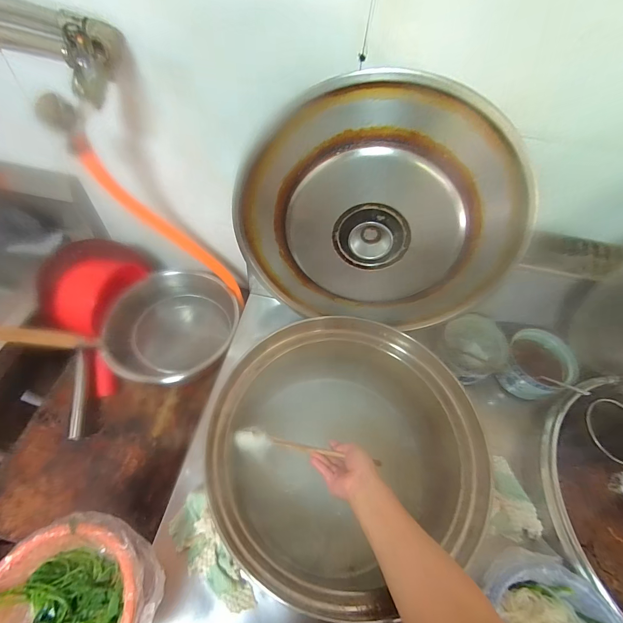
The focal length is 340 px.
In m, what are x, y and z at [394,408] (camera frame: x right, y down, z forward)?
(0.186, 0.217, 0.764)

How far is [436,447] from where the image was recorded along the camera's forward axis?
27.97 inches

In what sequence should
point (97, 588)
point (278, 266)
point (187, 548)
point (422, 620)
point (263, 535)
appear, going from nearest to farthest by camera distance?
1. point (422, 620)
2. point (97, 588)
3. point (187, 548)
4. point (278, 266)
5. point (263, 535)

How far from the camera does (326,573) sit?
666 millimetres

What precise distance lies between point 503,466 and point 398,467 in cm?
21.9

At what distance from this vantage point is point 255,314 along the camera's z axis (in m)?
0.75

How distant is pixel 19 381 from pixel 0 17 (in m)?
0.80

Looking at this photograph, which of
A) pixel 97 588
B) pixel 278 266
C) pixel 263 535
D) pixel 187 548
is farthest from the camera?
pixel 263 535

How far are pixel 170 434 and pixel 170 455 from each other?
0.139 feet

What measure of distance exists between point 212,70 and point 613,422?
97.2 cm

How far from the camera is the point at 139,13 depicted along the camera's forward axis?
0.50m

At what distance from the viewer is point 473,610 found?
0.33 metres

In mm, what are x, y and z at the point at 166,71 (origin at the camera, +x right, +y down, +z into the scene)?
(-237, -392, 554)

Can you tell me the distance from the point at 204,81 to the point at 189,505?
0.68 m

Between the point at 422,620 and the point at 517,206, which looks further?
the point at 517,206

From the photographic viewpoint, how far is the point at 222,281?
0.77 metres

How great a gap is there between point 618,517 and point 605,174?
0.69m

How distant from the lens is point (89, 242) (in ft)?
2.66

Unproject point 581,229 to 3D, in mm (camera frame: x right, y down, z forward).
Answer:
(589, -179, 751)

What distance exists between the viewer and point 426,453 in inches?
28.31

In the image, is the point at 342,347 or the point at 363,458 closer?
the point at 363,458

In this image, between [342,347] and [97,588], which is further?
[342,347]

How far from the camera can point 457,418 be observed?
612mm
